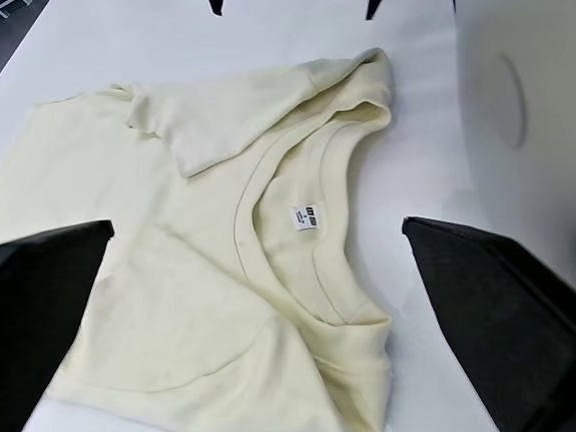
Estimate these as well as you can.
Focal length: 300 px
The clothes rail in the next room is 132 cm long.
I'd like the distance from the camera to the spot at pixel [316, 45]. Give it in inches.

10.8 inches

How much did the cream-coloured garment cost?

Can't tell from the photo.

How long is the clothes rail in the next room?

The clothes rail in the next room is 132 cm long.

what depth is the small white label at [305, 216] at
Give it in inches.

8.1 inches

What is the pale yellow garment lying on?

It is lying on a white surface.

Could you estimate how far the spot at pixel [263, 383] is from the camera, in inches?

6.5 inches

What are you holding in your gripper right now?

Nothing; the gripper looks open.

